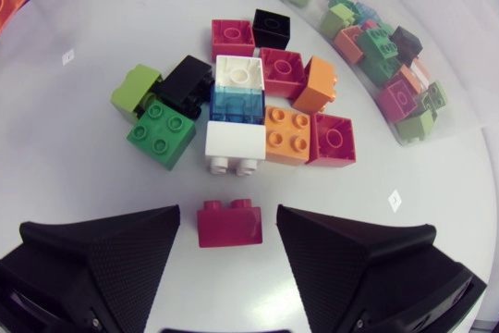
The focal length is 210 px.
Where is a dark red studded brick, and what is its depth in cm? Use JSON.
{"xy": [231, 227], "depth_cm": 9.9}
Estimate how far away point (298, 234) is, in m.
0.09
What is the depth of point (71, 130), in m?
0.13
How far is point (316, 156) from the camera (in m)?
0.12
